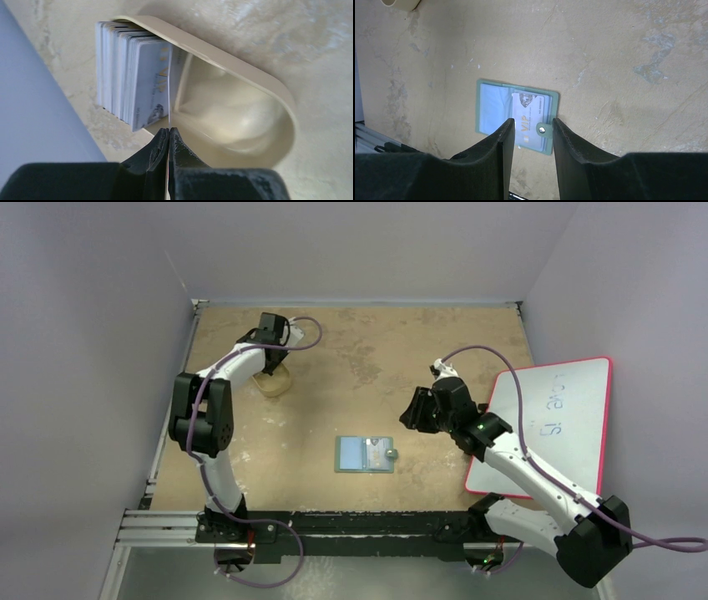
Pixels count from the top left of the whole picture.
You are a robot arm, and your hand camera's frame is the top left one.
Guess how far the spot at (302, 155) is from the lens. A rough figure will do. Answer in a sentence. The distance from the camera to the spot at (302, 155) comes out to 0.16 m.
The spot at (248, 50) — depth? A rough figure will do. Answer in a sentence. The depth of the spot at (248, 50) is 0.15 m.
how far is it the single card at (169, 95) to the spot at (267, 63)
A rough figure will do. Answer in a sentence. The single card at (169, 95) and the spot at (267, 63) sit about 0.09 m from each other.
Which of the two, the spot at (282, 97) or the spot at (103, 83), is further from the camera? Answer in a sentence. Measured from the camera, the farther of the spot at (282, 97) and the spot at (103, 83) is the spot at (103, 83).
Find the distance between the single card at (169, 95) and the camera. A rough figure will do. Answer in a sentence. The picture puts the single card at (169, 95) at a depth of 0.18 m.
